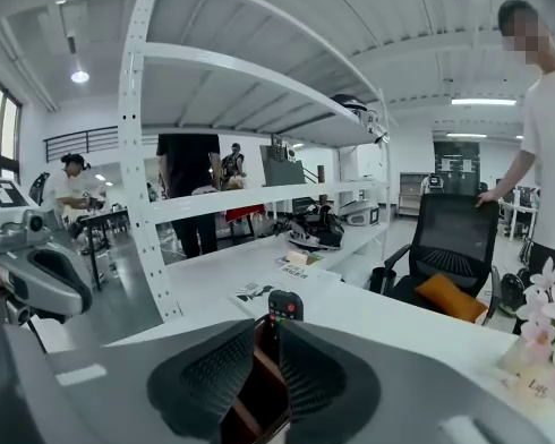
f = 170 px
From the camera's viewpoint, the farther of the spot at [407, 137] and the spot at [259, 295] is the spot at [407, 137].
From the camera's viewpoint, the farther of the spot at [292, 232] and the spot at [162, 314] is the spot at [292, 232].
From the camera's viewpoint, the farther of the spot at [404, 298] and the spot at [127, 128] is the spot at [404, 298].
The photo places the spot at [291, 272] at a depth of 52.1 cm.
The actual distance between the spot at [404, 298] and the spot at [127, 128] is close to 128.7 cm.
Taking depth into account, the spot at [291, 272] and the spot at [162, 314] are 38.9 cm apart.
